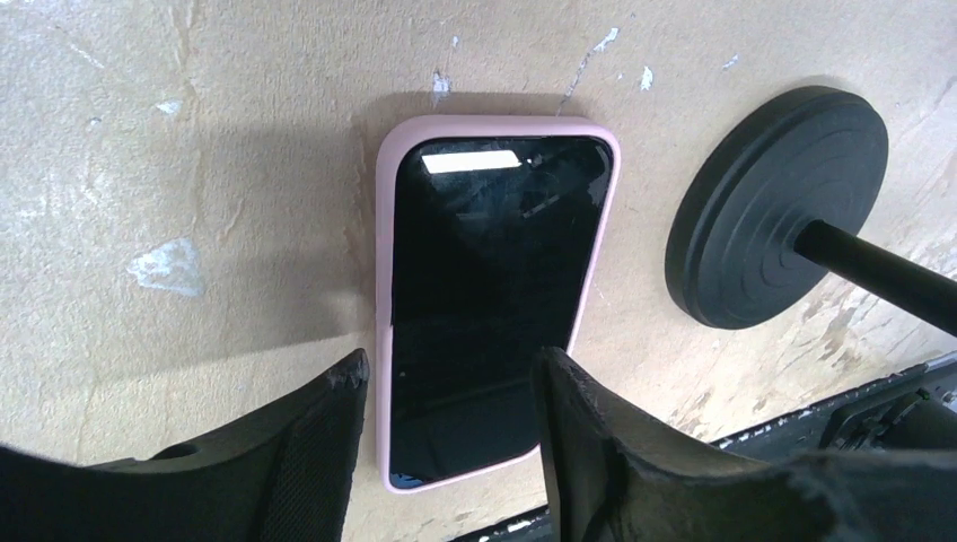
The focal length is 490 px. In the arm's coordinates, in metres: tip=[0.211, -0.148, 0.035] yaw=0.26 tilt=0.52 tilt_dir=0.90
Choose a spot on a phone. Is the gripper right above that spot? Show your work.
Phone: pixel (497, 183)
Spot straight below the gripper: (443, 330)
Gap right in the image ≈ 0.017 m
Gap up in the image ≈ 0.049 m
Image right, in the arm's axes = (cos(yaw), sin(yaw)) = (cos(0.26), sin(0.26)) = (0.966, 0.257)
Image up, in the arm's axes = (-sin(yaw), cos(yaw)) = (-0.257, 0.966)
Move = gap right · image right + gap up · image up = 0.017 · (0.966, 0.257) + 0.049 · (-0.257, 0.966) = (0.004, 0.052) m
Target = tip + move = (0.211, -0.148) + (0.004, 0.052) = (0.215, -0.096) m
Distance to move = √(0.004² + 0.052²) = 0.052 m
Lined up (within 0.02 m)? 0.052 ≥ 0.02, so no
